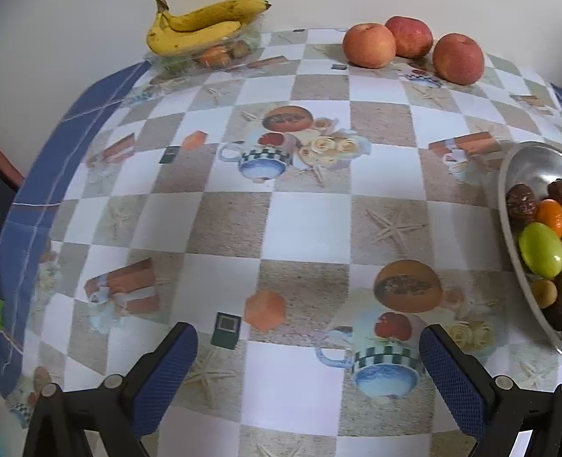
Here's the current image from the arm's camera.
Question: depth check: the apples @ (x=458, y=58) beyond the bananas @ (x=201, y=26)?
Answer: no

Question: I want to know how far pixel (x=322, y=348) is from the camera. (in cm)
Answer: 16.3 centimeters

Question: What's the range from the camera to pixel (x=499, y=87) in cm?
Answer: 27.1 centimeters

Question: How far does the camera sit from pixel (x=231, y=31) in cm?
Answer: 31.4 centimeters

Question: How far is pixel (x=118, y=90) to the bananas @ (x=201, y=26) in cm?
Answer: 22.1 centimeters

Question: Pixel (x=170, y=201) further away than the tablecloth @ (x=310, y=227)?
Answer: yes

